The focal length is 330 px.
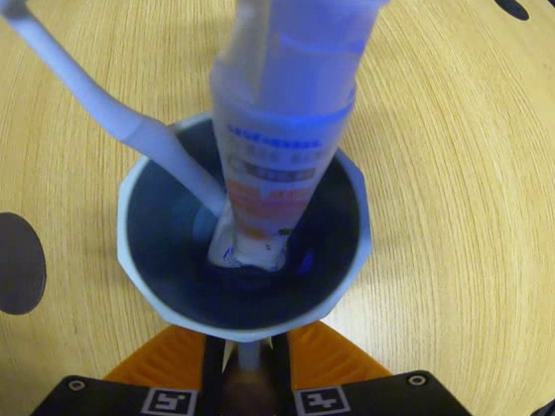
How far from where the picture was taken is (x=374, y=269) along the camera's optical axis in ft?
0.65

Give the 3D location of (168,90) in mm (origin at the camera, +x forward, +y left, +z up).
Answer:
(207, 79, 96)

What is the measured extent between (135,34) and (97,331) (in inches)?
10.70

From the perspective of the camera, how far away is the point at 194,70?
209 mm

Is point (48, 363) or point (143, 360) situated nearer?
point (143, 360)

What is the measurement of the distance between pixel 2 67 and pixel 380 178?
0.38m

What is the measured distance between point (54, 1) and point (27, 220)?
280 mm

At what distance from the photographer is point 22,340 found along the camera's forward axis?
0.18m

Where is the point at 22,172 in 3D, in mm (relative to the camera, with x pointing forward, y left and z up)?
(198, 208, 26)

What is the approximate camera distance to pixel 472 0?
0.23 m

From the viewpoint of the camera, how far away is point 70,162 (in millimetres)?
201

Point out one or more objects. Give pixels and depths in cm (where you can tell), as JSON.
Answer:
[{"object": "dark round coaster", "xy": [8, 277], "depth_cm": 18.8}, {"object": "toothpaste tube", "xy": [283, 120]}, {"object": "white toothbrush", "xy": [69, 70]}, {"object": "pale cup", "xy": [244, 319]}, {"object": "wooden desktop", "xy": [477, 180], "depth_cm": 20.5}]

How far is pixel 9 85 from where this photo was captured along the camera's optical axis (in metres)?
0.20

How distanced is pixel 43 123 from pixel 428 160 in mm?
304

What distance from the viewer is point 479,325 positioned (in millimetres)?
194

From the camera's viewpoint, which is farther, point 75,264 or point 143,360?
point 75,264

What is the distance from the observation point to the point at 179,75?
20.8 centimetres

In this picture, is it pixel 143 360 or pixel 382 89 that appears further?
pixel 382 89
